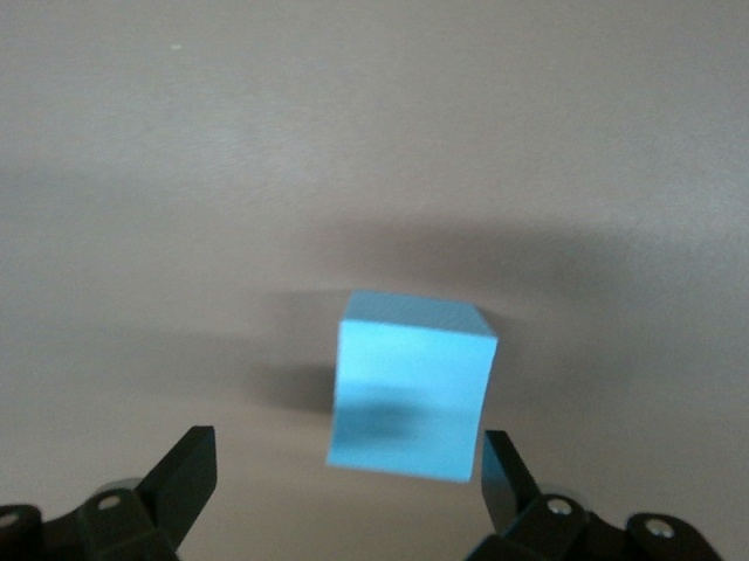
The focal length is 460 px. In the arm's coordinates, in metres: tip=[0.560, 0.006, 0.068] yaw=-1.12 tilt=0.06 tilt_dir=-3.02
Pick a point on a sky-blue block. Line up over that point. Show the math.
Sky-blue block: at (414, 353)
Where the gripper would land: (350, 448)
Error right in the picture ≈ 0.024 m
Error up in the picture ≈ 0.037 m
Picture right, in the arm's axes = (cos(yaw), sin(yaw)) = (cos(-1.12), sin(-1.12)) = (0.436, -0.900)
Picture up, in the arm's axes = (-sin(yaw), cos(yaw)) = (0.900, 0.436)
Move = error right · picture right + error up · picture up = 0.024 · (0.436, -0.900) + 0.037 · (0.900, 0.436) = (0.044, -0.005) m
New position = tip + move = (0.560, 0.006) + (0.044, -0.005) = (0.604, 0.001) m
Distance to move = √(0.044² + (-0.005)²) = 0.044 m
Already lined up (within 0.02 m)? 0.044 ≥ 0.02, so no
